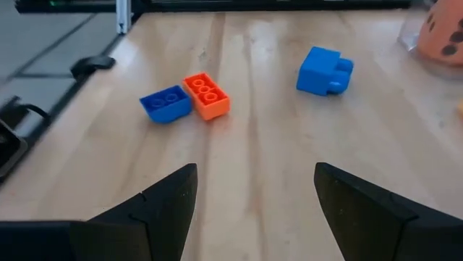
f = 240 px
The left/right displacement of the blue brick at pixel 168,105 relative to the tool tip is 82 mm left.
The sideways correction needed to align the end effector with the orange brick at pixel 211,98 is 35 mm left.
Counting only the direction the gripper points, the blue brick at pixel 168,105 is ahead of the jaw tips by 157 mm.
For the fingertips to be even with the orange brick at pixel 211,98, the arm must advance 168 mm.
